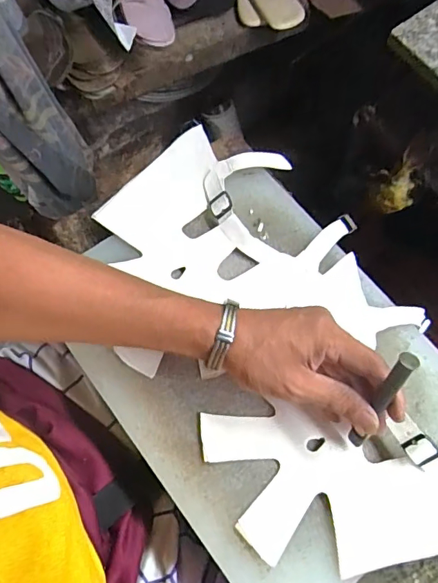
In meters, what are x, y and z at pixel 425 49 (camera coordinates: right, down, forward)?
(0.207, -0.243, 0.460)

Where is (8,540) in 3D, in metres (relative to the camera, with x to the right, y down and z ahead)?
(-0.130, 0.154, 0.283)

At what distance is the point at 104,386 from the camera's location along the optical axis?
0.418m

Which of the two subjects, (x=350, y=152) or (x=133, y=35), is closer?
(x=133, y=35)

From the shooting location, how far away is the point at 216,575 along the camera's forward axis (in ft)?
1.349

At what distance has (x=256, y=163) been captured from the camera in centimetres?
50.5

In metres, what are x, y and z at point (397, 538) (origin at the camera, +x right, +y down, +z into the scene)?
(0.147, 0.204, 0.378)

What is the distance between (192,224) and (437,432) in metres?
0.306

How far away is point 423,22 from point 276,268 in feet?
0.962

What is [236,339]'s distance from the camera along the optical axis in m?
0.346

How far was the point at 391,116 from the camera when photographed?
1015 mm

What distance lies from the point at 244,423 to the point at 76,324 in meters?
0.173

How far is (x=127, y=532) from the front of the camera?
16.22 inches

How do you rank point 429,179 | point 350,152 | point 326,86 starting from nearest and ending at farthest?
point 429,179 < point 326,86 < point 350,152

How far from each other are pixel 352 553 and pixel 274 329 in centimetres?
19.6

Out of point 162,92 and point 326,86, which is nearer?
point 162,92

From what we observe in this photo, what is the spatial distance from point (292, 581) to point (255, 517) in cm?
5.5

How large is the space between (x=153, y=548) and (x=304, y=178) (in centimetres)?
99.4

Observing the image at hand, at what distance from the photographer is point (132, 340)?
35.2 cm

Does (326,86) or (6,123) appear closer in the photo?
(6,123)

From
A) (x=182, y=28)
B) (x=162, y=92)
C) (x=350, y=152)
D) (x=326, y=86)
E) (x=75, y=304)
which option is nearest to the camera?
(x=75, y=304)

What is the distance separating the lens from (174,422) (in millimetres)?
407

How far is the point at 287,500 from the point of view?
1.260 feet
